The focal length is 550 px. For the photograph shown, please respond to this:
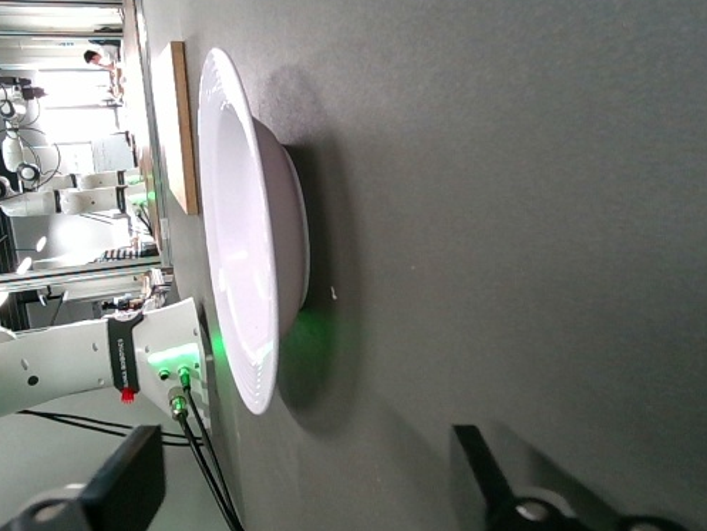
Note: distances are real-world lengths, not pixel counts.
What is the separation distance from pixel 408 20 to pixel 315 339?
18.2cm

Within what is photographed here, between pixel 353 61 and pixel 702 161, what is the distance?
150 millimetres

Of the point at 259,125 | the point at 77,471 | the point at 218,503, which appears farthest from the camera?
the point at 77,471

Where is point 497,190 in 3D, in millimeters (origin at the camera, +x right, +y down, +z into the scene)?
(38, -20, 146)

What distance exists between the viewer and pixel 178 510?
80.6 cm

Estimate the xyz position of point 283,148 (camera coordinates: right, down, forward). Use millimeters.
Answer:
(-40, -66, 310)

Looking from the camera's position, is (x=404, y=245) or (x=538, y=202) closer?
(x=538, y=202)

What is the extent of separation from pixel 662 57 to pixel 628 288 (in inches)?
1.71

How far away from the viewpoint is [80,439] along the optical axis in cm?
99.2

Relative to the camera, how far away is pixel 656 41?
0.099 metres

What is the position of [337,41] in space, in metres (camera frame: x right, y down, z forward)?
(-0.007, -0.094, 0.230)

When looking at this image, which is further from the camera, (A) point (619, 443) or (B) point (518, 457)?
(B) point (518, 457)

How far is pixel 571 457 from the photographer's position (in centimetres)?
13.2

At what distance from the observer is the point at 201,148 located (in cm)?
40.1

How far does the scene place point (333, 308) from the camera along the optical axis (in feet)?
0.893

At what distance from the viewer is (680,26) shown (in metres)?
0.095

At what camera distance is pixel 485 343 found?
159 mm

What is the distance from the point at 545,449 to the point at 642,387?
0.037 m

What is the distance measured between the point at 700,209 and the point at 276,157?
0.213m

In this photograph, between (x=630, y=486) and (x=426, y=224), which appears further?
(x=426, y=224)

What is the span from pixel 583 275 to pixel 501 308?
1.25 inches

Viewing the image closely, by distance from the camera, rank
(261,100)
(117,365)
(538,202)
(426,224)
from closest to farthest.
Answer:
(538,202)
(426,224)
(261,100)
(117,365)

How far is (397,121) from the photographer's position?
0.191 m
